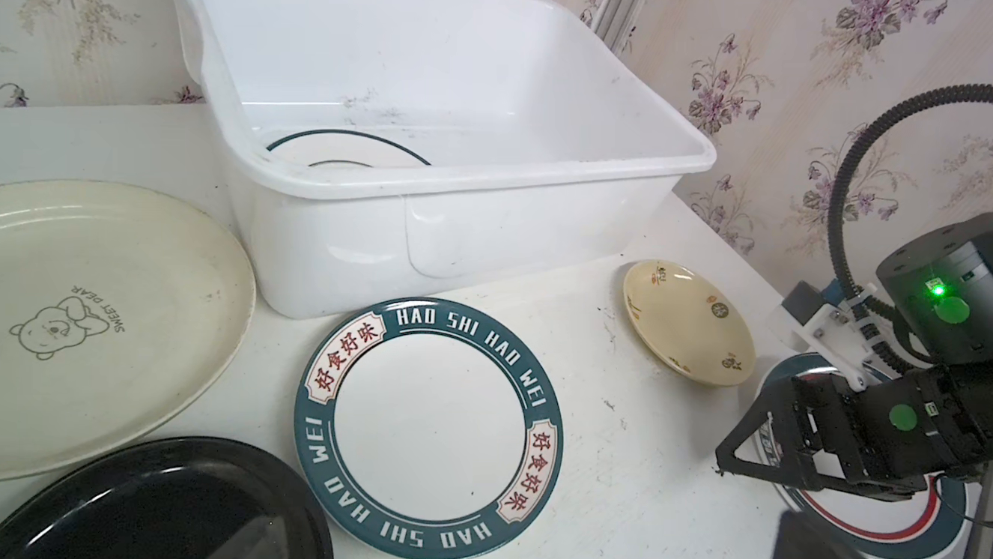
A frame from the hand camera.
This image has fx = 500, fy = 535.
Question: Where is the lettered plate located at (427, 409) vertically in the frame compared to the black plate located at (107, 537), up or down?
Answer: Up

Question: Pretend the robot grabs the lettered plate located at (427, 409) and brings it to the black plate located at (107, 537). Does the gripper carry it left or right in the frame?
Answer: Left

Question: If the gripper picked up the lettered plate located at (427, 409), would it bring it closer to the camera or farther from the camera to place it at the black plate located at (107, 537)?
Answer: Closer

